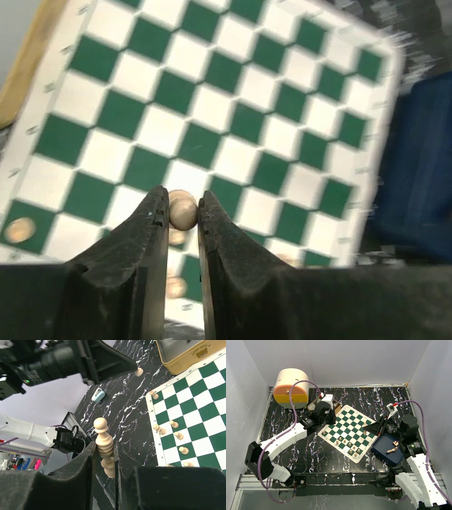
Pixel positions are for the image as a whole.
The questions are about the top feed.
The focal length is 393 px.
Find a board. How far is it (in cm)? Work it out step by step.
Pixel: (211, 66)
Edges: (36, 79), (364, 219)
Size in pixels = sqrt((364 - 36)**2 + (219 - 79)**2) = 357 px
Real size ~ 33.3 cm
Distance = focal length * real size / size in pixels = 393 * 33.3 / 357 = 36.7 cm
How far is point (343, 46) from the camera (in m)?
0.402
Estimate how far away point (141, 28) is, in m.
0.344
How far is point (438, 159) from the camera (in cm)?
42.3
